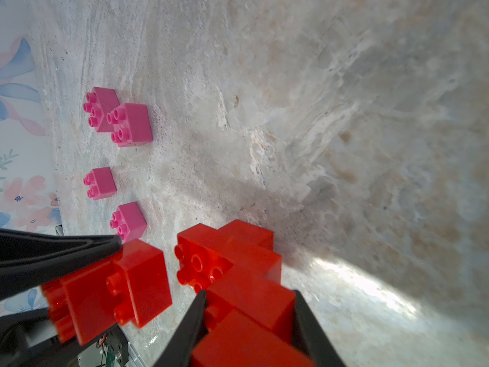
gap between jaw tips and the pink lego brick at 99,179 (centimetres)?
25.8

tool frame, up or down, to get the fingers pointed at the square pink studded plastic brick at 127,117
up

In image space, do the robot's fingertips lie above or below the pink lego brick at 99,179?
below

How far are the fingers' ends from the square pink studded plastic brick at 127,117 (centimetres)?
17.1

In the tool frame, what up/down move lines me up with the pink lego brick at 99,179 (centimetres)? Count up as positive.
-2.1

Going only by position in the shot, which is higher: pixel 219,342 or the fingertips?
the fingertips

